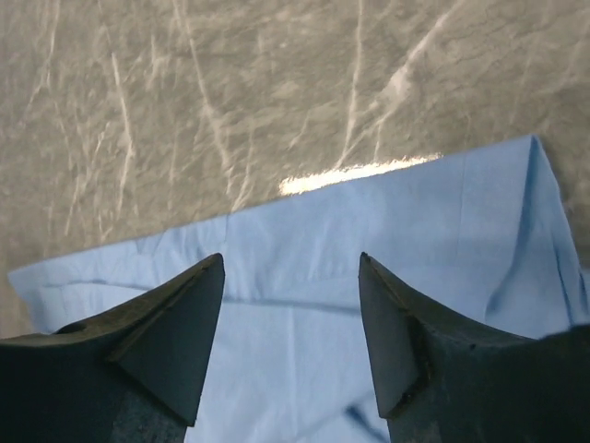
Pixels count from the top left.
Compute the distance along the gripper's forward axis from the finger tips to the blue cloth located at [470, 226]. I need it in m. around 0.03 metres
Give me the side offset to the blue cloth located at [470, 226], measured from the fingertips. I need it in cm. right: 9 centimetres
